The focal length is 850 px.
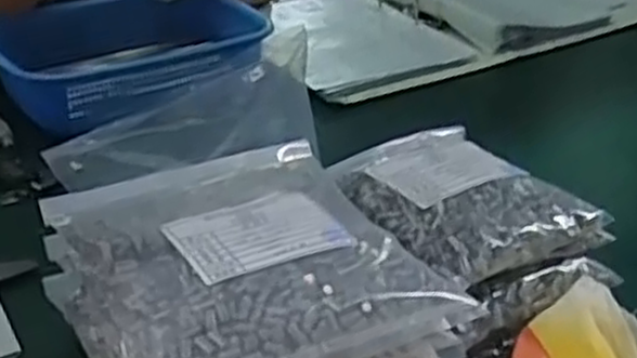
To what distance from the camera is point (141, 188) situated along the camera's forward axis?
0.586m

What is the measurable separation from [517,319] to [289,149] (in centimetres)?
20.8

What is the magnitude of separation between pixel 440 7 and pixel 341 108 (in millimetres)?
285

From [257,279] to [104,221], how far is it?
0.402ft

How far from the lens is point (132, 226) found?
0.534m

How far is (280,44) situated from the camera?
44.72 inches

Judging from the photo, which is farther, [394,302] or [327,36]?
[327,36]

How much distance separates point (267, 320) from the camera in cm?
45.1

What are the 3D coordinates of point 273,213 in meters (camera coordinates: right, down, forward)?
(-0.028, 0.022, 0.532)

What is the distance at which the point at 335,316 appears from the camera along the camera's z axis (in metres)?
0.463

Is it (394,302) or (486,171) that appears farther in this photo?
(486,171)

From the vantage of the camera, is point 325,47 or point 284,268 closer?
point 284,268

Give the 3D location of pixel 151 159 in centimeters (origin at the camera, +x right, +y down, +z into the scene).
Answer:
(-11.8, -1.3, 61.5)

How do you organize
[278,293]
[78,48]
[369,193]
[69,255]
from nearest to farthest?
[278,293]
[69,255]
[369,193]
[78,48]

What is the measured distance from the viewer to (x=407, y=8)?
1.202 meters

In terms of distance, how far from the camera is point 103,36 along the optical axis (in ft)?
3.538

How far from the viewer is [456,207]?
0.563 meters

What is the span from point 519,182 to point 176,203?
23.7cm

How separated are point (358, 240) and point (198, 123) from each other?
0.531ft

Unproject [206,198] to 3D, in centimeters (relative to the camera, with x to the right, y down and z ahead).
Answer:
(-7.3, 1.3, 56.7)

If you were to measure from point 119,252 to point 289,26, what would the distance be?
2.357 feet

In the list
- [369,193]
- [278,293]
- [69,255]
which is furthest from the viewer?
[369,193]

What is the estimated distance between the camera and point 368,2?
1.237 meters
